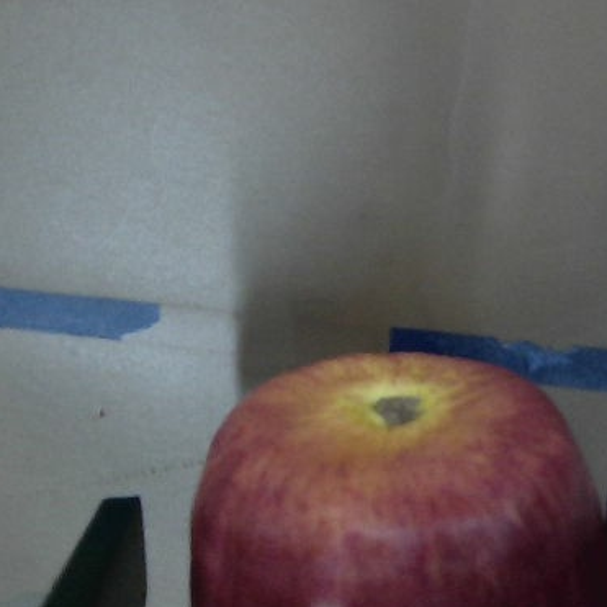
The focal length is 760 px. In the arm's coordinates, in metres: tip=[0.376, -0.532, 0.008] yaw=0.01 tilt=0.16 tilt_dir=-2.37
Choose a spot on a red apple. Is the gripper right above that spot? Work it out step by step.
Red apple: at (400, 490)
Spot straight below the gripper: (373, 475)
Offset right in the image ≈ 0.007 m
Offset up in the image ≈ 0.028 m
Image right, in the arm's axes = (cos(yaw), sin(yaw)) = (cos(0.01), sin(0.01)) = (1.000, 0.010)
Image up, in the arm's axes = (-sin(yaw), cos(yaw)) = (-0.010, 1.000)
Move = offset right × image right + offset up × image up = 0.007 × (1.000, 0.010) + 0.028 × (-0.010, 1.000) = (0.007, 0.028) m
Target = tip + move = (0.376, -0.532) + (0.007, 0.028) = (0.383, -0.504) m
Length of the move = √(0.007² + 0.028²) = 0.029 m
Lined up (within 0.02 m)? 0.029 ≥ 0.02, so no
